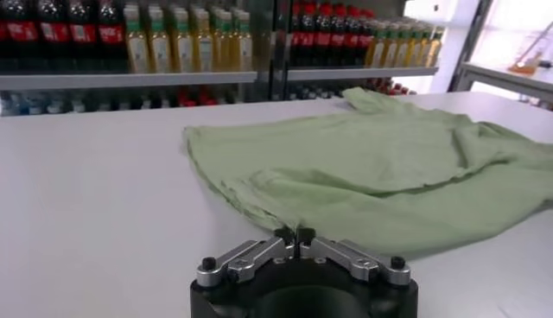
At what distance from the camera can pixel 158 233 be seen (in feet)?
0.88

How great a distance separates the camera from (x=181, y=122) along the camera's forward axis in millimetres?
478

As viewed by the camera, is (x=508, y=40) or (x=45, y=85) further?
(x=508, y=40)

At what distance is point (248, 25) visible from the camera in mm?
1024

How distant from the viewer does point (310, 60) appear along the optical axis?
3.895ft

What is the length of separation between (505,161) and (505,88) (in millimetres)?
1007

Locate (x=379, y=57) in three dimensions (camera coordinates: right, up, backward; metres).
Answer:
(0.473, 0.486, -1.303)

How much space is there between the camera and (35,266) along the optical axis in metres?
0.23

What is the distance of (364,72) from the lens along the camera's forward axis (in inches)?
50.24

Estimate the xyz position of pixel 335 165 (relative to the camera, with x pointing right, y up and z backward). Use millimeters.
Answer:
(81, -3, -393)

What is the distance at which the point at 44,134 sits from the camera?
0.41 meters

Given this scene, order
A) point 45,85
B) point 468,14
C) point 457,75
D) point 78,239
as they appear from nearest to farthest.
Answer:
point 78,239, point 45,85, point 457,75, point 468,14

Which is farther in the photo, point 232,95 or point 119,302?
point 232,95

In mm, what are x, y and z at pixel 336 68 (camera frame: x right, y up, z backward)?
(259, 410, -1231)

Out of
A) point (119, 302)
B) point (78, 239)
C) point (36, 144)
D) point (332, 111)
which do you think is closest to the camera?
point (119, 302)

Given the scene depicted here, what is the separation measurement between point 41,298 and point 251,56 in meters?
1.00

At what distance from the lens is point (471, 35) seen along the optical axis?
51.85 inches

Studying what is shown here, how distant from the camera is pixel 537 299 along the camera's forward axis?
23.2 cm

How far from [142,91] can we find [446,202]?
3.734 ft

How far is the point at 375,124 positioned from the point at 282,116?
0.564ft

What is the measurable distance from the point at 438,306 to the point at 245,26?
3.379 ft

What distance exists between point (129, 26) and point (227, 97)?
0.46 m

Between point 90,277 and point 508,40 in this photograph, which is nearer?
point 90,277
